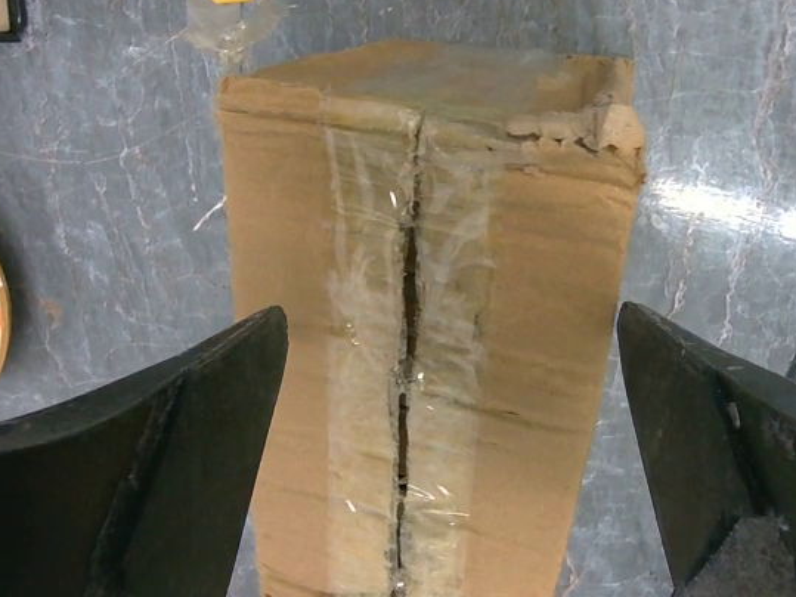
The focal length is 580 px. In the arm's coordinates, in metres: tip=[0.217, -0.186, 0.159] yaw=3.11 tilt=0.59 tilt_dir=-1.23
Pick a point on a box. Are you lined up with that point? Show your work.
Box: pixel (553, 272)
Spot straight below the gripper: (458, 304)
Error right in the picture ≈ 0.025 m
Error up in the picture ≈ 0.012 m
Picture right, in the arm's axes = (cos(yaw), sin(yaw)) = (cos(3.11), sin(3.11)) = (-1.000, 0.032)
Picture up, in the arm's axes = (-sin(yaw), cos(yaw)) = (-0.032, -1.000)
Move = error right · picture right + error up · picture up = 0.025 · (-1.000, 0.032) + 0.012 · (-0.032, -1.000) = (-0.025, -0.011) m
Goal = tip + move = (0.217, -0.186) + (-0.025, -0.011) = (0.192, -0.197) m
Length of the move = √((-0.025)² + (-0.011)²) = 0.027 m
Lined up (within 0.02 m)? 0.027 ≥ 0.02, so no
